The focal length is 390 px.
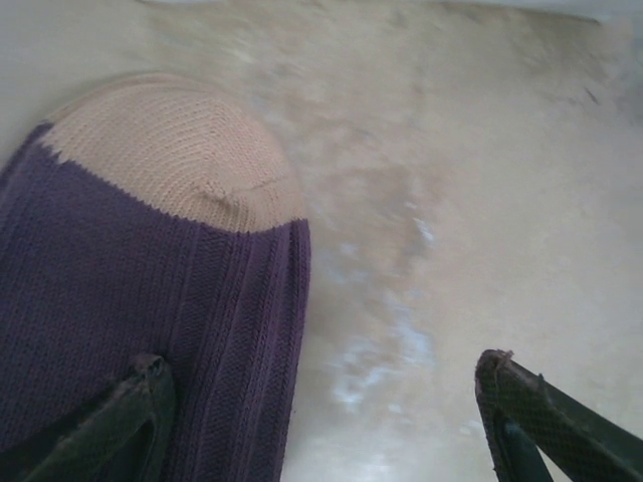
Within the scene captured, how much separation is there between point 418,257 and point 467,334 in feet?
0.122

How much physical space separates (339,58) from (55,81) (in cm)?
9.6

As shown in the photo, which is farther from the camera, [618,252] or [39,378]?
[618,252]

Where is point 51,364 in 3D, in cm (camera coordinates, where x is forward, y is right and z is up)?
(8.3, -5.7, -2.7)

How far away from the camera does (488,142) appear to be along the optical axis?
186mm

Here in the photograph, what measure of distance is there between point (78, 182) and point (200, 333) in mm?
48

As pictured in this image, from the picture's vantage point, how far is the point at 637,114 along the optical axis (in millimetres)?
275

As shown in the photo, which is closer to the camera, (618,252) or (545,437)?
(545,437)

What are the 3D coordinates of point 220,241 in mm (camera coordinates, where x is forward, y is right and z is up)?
(108, -27, -1)

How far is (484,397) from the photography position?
0.292 ft

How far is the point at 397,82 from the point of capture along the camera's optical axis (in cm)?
16.5

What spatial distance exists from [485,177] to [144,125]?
14.5 cm

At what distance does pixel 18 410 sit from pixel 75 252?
35 millimetres

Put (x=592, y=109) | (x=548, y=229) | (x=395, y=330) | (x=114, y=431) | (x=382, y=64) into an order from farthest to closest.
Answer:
(x=592, y=109), (x=548, y=229), (x=382, y=64), (x=395, y=330), (x=114, y=431)

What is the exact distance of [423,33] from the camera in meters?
0.179

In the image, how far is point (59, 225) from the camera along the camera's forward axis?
91 millimetres

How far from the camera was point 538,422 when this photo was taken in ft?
0.234

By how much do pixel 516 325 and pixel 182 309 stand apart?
0.140 metres

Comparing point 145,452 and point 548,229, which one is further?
point 548,229

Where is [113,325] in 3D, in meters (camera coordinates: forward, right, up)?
(0.091, -0.048, -0.020)

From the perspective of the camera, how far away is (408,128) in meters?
0.162

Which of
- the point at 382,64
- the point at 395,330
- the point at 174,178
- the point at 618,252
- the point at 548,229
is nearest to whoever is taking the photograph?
the point at 174,178

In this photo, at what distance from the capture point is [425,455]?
0.435 feet
